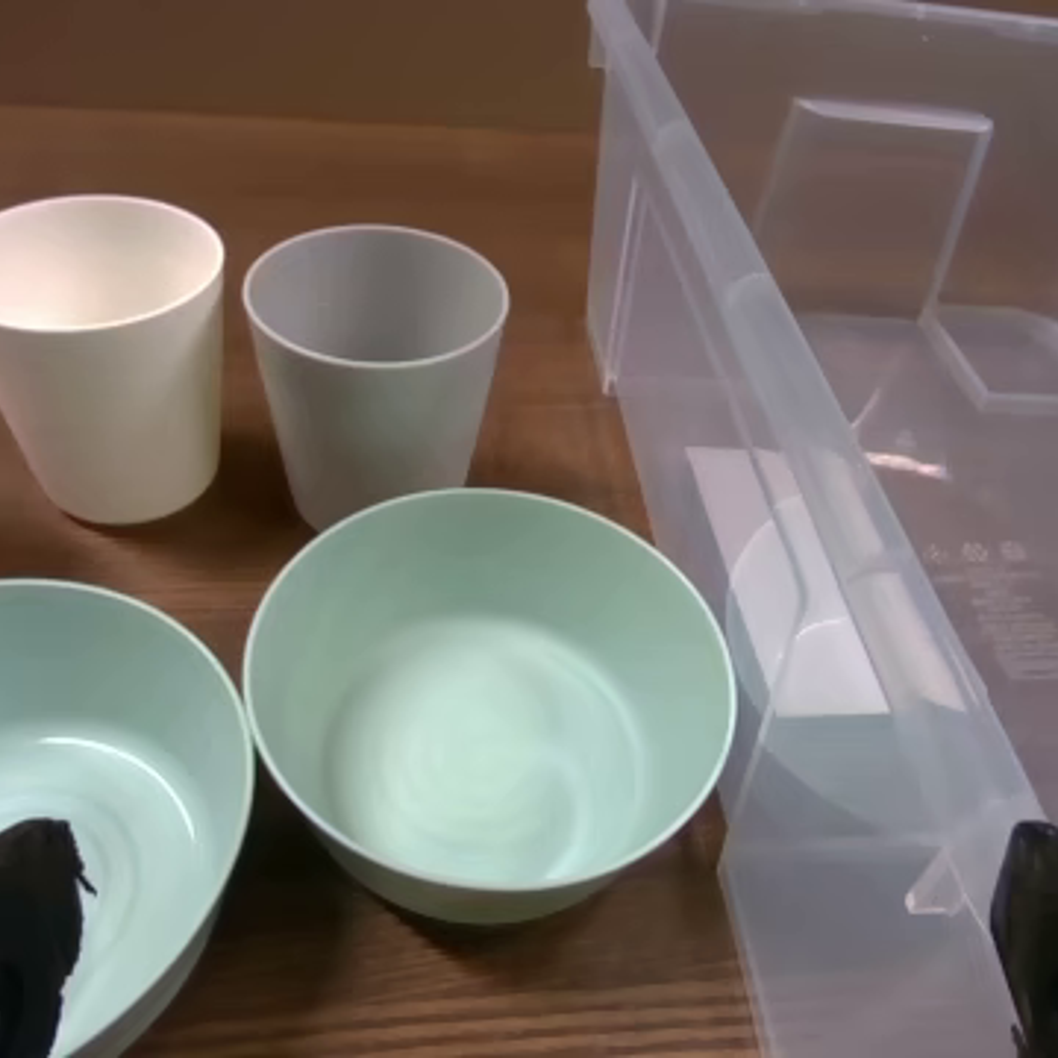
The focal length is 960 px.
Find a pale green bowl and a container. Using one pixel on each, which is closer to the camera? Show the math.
Pale green bowl: at (492, 692), depth ≈ 28.0 cm
Container: at (962, 216), depth ≈ 43.0 cm
Compare the depths: 28.0 < 43.0
Closer: pale green bowl
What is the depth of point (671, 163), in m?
0.25
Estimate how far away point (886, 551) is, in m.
0.15
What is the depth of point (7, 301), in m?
0.29
